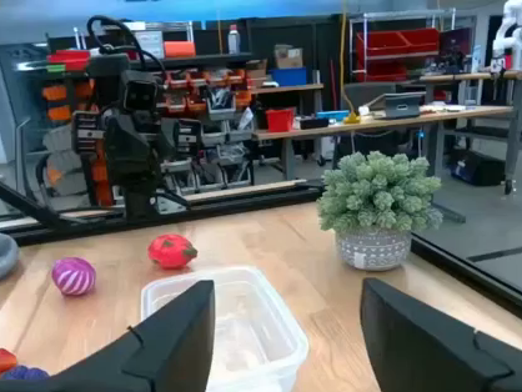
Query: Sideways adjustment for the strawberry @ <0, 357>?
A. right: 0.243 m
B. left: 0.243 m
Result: B
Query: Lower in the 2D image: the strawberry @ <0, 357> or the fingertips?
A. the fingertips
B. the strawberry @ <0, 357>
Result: B
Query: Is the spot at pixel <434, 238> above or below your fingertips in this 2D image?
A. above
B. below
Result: A
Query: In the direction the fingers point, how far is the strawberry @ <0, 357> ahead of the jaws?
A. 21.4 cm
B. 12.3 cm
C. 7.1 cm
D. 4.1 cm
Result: A
